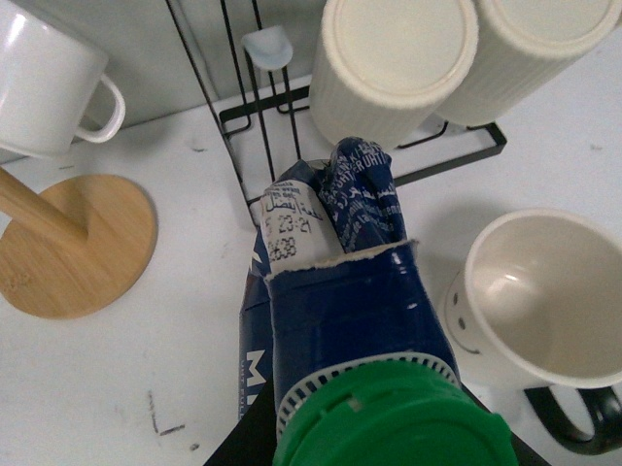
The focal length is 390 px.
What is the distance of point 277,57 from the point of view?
0.175 m

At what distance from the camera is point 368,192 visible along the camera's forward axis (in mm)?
70

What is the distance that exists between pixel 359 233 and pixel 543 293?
0.258m

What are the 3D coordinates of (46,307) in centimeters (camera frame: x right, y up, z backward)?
(-19.7, -5.1, -28.6)

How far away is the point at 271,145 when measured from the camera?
350mm

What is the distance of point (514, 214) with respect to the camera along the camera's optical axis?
21.2 centimetres

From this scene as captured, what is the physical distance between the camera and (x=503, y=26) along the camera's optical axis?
18.6cm

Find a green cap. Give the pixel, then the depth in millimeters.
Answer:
[394,420], 51 millimeters

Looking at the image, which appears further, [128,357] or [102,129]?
[128,357]

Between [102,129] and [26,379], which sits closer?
[102,129]

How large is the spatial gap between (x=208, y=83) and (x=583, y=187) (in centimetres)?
33.4

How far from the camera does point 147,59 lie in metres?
0.297

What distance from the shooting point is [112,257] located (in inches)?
11.82

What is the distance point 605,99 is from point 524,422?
1.006 feet

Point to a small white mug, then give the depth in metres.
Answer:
(44, 83), 0.199 metres

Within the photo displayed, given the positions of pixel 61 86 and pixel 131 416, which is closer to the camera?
pixel 61 86

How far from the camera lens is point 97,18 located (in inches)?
9.89

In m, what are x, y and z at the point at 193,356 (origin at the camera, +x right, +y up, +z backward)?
(-0.083, -0.084, -0.276)

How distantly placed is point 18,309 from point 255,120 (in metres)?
0.245
